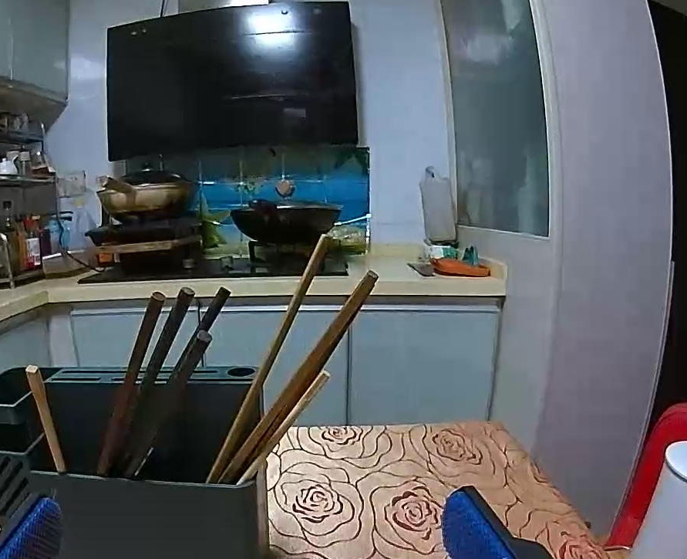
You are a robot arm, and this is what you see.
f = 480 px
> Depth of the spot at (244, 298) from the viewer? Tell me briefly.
Maybe 112.7 centimeters.
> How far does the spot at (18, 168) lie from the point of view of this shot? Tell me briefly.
Estimated at 129.7 centimeters.
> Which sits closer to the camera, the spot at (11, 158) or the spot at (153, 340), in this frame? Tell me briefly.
The spot at (153, 340), it seems.
